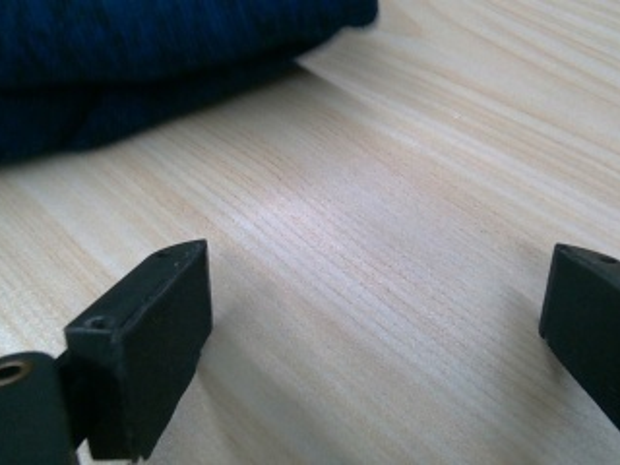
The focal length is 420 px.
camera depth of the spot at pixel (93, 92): 5.2 inches.
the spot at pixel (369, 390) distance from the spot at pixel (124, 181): 3.6 inches.
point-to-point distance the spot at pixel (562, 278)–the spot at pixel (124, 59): 4.8 inches.
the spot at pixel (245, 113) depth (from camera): 5.5 inches.
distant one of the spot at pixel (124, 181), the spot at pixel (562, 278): The spot at pixel (124, 181).
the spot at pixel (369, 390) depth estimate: 3.8 inches.
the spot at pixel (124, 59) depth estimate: 4.7 inches.
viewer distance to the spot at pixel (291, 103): 5.5 inches.
